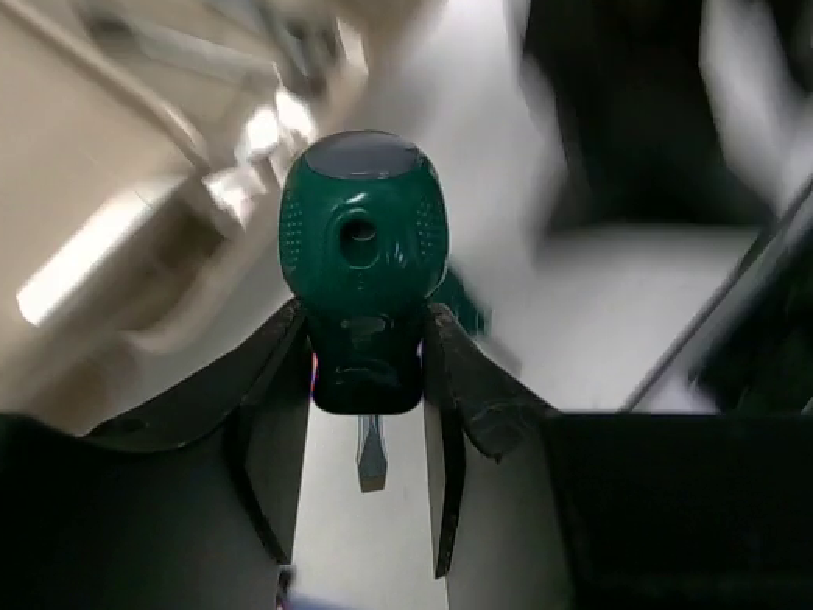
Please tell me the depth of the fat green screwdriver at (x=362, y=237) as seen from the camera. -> About 11.2 centimeters
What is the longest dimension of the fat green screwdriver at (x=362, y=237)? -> About 5.7 centimeters
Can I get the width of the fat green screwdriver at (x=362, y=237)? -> About 3.1 centimeters
